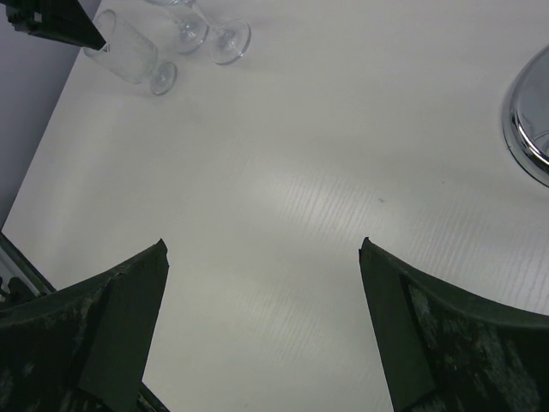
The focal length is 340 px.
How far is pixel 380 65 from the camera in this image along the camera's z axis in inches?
14.13

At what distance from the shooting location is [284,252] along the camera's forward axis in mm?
366

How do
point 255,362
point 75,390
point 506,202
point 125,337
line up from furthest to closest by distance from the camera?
1. point 255,362
2. point 506,202
3. point 125,337
4. point 75,390

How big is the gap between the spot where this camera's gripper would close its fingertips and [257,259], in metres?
0.235

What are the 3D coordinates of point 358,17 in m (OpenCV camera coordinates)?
(0.094, -0.219, 0.385)

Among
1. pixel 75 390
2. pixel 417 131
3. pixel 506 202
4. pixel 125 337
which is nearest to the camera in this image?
pixel 75 390

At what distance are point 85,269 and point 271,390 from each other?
1.190ft

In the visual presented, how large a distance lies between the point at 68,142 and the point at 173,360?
18.59 inches

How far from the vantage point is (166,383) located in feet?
1.329

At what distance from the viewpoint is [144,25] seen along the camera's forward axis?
1.956ft

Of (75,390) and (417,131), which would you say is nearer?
(75,390)

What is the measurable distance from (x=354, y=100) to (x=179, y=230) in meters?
0.272

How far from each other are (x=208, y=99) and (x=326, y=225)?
259mm

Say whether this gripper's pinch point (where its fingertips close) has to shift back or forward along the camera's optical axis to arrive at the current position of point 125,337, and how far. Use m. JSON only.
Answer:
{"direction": "back", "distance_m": 0.042}

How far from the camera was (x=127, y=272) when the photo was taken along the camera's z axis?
0.110 meters

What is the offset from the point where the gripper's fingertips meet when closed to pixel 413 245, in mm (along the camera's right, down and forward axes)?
(130, 14, 156)

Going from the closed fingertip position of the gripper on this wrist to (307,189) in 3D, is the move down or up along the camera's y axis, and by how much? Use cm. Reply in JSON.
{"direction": "up", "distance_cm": 4.0}

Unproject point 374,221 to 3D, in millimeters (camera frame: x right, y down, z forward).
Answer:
(95, 14, 327)

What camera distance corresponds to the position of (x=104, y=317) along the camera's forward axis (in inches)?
3.70

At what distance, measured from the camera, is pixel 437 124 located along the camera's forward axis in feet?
1.043

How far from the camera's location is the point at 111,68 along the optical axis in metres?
0.466

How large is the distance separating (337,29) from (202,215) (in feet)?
0.917

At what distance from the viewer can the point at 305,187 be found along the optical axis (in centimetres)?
37.1

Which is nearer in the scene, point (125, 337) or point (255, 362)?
point (125, 337)

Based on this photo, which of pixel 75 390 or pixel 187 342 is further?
pixel 187 342

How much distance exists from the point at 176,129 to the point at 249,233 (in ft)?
0.693

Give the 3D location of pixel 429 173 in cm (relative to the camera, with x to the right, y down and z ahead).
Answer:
(14.2, -3.2, 31.2)
